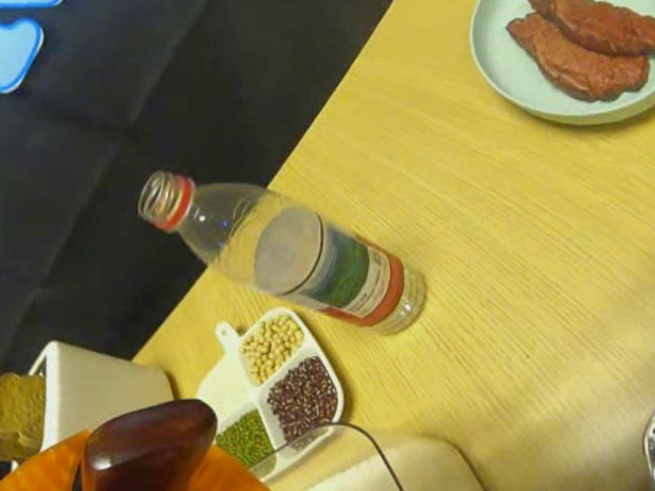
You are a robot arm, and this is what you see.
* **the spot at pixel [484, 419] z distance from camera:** 267 mm
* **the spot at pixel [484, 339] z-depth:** 294 mm
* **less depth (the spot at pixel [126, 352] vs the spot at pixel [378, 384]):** the spot at pixel [378, 384]
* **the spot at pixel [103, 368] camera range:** 421 mm
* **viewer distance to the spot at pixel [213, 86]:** 537 mm
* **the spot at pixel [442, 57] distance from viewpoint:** 415 mm
